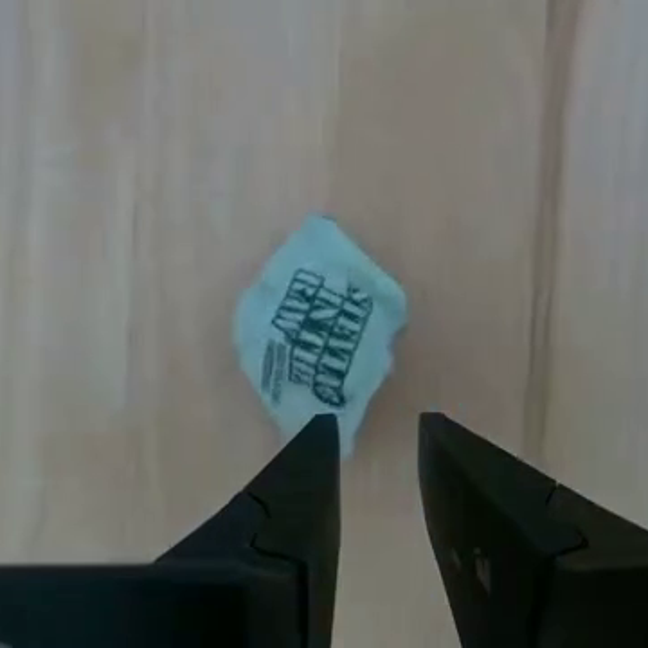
Question: How far is the pale green paper packet at (321, 312) laterally from where the fingertips are? Use meters.
Answer: left 0.010

Question: Looking down the gripper's axis, how far ahead of the tips is the pale green paper packet at (321, 312)? Use meters. Number only.
Answer: 0.026

Question: In the wrist camera, up or down from the end effector centerline, how far is the pale green paper packet at (321, 312)? Use meters.
Answer: up 0.015

